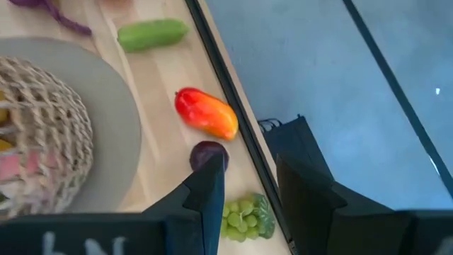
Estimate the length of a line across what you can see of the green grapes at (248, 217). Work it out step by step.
Physical size ≈ 7.4 cm
Endpoints: (248, 193), (248, 238)
Apparent size = 238 - 193 = 45 px
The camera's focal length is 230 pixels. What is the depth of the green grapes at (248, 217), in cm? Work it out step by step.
Depth = focal length * physical size / apparent size = 230 * 7.4 / 45 = 37.8 cm
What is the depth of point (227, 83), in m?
0.426
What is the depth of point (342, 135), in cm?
133.0
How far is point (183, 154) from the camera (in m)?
0.406
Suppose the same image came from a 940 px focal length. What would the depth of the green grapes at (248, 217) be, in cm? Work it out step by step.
Depth = focal length * physical size / apparent size = 940 * 7.4 / 45 = 154.6 cm
